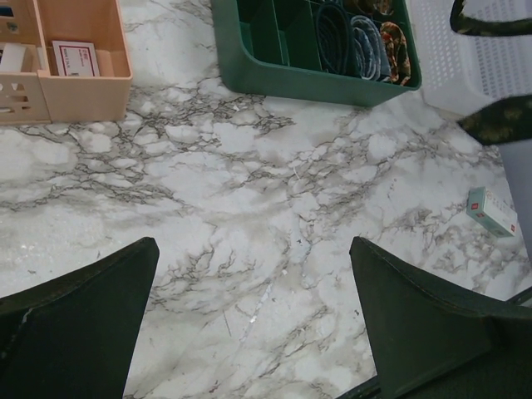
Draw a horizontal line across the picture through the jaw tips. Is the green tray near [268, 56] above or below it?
Above
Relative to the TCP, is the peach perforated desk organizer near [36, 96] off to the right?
No
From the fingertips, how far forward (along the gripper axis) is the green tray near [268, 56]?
0.333 m
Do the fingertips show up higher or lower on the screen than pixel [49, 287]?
Higher
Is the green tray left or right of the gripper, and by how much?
0.007 m to the right
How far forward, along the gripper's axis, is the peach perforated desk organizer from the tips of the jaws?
0.164 m
